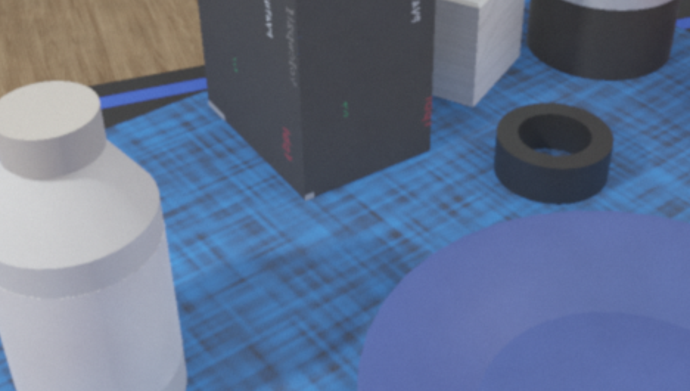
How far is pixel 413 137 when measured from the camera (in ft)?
1.503

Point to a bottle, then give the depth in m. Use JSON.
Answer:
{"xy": [78, 273], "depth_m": 0.295}

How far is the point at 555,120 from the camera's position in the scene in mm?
460

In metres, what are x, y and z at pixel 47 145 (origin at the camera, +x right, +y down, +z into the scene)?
(-0.080, -0.014, 0.282)

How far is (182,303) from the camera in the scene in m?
0.395

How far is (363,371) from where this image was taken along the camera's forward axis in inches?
13.32

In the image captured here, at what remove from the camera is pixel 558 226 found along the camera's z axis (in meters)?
0.397

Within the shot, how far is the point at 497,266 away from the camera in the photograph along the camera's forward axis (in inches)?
15.17

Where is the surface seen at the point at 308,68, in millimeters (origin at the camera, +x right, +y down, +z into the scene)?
(-14, -50, 404)

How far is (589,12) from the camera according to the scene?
19.50 inches

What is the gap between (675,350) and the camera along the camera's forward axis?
365mm
